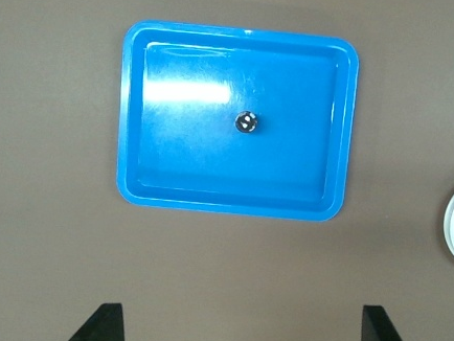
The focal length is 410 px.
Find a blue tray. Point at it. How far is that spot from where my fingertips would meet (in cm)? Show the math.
Where the fingertips would meet: at (242, 328), depth ≈ 16.4 cm
Blue tray: at (237, 115), depth ≈ 61.0 cm
Forward = object depth - fingertip depth = 61.0 - 16.4 = 44.6 cm
Right of the fingertips ≈ -3.5 cm
Down from the fingertips ≈ -15.1 cm
Distance = √(forward² + right² + down²) = √(44.6² + (-3.5)² + (-15.1)²) = 47.2 cm
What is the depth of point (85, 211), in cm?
62.4
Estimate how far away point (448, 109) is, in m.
0.61
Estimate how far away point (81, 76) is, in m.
0.60
